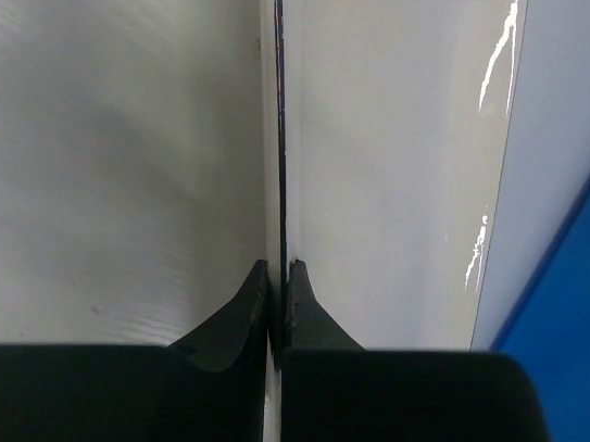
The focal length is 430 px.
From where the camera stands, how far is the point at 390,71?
0.609 ft

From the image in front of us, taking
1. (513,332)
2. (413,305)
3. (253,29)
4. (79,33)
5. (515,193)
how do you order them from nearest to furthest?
(79,33), (253,29), (413,305), (515,193), (513,332)

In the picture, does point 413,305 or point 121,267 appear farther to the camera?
point 413,305

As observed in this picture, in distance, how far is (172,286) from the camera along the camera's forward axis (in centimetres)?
17.1

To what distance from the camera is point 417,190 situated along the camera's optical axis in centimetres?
21.5

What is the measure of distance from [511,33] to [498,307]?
178 mm

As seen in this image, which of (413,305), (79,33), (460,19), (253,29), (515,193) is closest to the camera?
(79,33)

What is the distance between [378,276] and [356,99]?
90mm

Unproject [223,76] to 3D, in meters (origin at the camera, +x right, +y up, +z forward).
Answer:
(-0.026, 0.053, 0.157)

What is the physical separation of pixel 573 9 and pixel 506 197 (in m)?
0.113

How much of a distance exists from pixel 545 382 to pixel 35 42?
1.016 feet

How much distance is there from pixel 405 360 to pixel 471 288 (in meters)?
0.254

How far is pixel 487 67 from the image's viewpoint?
0.215 m

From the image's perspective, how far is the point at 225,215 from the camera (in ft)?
0.568

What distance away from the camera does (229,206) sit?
173 mm

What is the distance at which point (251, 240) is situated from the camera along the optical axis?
0.599 feet

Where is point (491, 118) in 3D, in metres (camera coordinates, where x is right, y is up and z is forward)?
(0.107, 0.055, 0.229)

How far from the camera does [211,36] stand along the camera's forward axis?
0.150 m

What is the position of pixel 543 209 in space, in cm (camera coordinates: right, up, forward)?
(16.9, 0.8, 28.6)

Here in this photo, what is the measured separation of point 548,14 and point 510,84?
45mm

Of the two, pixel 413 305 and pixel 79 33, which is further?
pixel 413 305

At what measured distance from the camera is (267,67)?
16.3cm

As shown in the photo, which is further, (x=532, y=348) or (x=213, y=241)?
(x=532, y=348)
